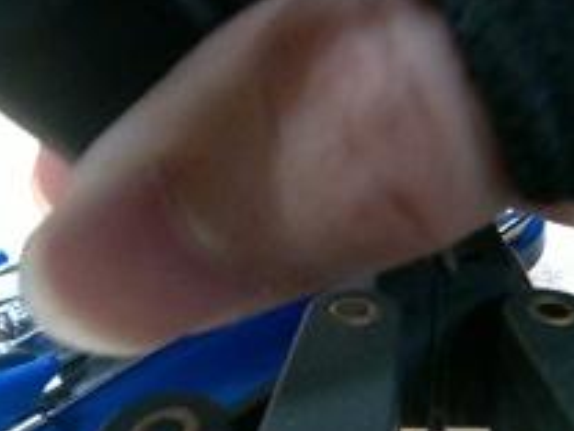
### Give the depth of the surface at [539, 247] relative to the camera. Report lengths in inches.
I'd estimate 5.2 in.

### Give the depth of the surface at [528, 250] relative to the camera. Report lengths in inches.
I'd estimate 5.0 in.

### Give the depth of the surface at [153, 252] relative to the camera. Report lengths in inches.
I'd estimate 1.5 in.

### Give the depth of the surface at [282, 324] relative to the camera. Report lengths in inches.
I'd estimate 4.3 in.

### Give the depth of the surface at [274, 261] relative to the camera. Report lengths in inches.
I'd estimate 1.5 in.

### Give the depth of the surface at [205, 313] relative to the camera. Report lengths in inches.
I'd estimate 1.7 in.

